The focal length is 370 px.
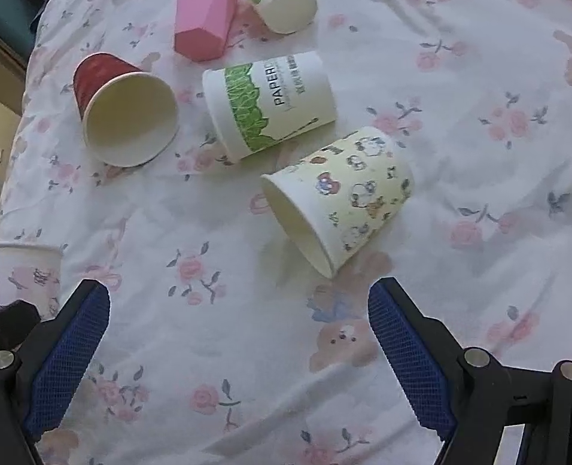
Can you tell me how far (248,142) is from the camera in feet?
0.805

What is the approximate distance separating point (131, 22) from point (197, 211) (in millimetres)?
303

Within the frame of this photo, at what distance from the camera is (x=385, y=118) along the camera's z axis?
0.844ft

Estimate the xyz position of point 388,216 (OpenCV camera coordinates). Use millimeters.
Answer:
(59, -8, 207)

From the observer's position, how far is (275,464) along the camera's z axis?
19.2 centimetres

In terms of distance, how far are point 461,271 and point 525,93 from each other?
0.460 ft

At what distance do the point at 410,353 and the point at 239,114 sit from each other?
18.8cm

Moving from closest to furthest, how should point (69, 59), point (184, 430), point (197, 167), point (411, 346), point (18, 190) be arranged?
point (411, 346) → point (184, 430) → point (197, 167) → point (18, 190) → point (69, 59)

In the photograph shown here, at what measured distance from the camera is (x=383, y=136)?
0.658ft

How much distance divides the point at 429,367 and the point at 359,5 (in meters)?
0.330

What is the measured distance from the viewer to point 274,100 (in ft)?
0.749

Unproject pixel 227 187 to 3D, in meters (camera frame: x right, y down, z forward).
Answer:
(-0.045, -0.034, 0.280)

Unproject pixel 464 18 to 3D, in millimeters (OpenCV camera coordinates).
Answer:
(160, -172, 249)

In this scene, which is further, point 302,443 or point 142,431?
point 142,431

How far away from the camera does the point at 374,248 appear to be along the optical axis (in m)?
0.231

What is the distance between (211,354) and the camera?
0.239 metres

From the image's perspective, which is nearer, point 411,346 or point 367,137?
point 411,346

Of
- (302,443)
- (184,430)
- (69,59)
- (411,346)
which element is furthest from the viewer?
(69,59)

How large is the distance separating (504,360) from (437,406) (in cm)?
14.6

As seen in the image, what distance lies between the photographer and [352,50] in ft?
0.941

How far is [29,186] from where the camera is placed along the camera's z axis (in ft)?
1.106

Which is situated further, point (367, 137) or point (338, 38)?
point (338, 38)

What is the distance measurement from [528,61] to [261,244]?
9.88 inches
